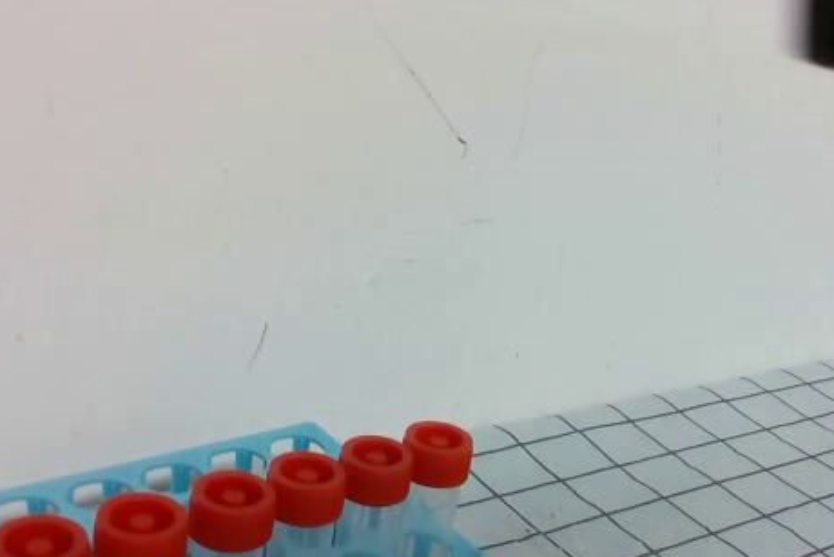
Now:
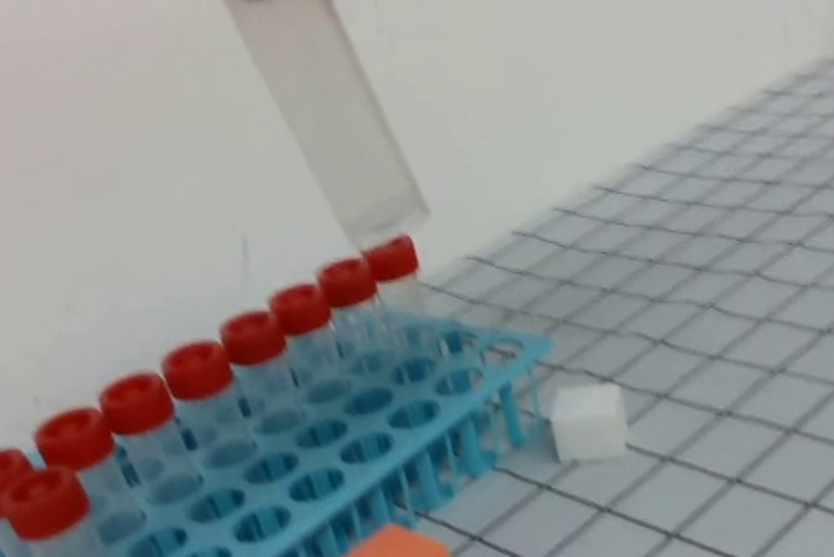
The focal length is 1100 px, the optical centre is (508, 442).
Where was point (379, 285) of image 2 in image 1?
[413, 487]
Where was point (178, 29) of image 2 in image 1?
[296, 73]
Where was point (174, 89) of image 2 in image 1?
[262, 137]
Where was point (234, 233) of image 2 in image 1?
[259, 317]
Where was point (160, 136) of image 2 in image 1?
[221, 183]
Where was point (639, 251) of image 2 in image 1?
[696, 509]
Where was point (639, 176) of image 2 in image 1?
[711, 406]
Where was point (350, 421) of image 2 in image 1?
out of view
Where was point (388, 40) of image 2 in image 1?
[520, 172]
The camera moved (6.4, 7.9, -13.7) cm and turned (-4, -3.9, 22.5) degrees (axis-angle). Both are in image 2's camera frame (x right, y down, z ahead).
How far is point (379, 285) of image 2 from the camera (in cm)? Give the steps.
Match in image 1: (413, 487)
Lens distortion: small
Corrected for the turn = (413, 487) rotated by (4, 3.9, -22.5) degrees = (496, 430)
Parallax in y = 430 − 285 = 145 px
Pixels from centre = 430 − 442 = -12 px
Depth = (focal length × move down − pixels from centre × move ahead) / parallax = (1100 × 7.9 − (-12) × (-13.7)) / 145 = (8690 − 164.4) / 145 = 8525.6 / 145 = 58.8 cm
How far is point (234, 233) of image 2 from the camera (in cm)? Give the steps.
Match in image 1: (259, 317)
Lens distortion: small
Corrected for the turn = (259, 317) rotated by (4, 3.9, -22.5) degrees = (290, 333)
Parallax in y = 333 − 233 = 100 px
Pixels from centre = 333 − 442 = -109 px
Depth = (focal length × move down − pixels from centre × move ahead) / parallax = (1100 × 7.9 − (-109) × (-13.7)) / 100 = (8690 − 1493.3) / 100 = 7196.7 / 100 = 72.0 cm
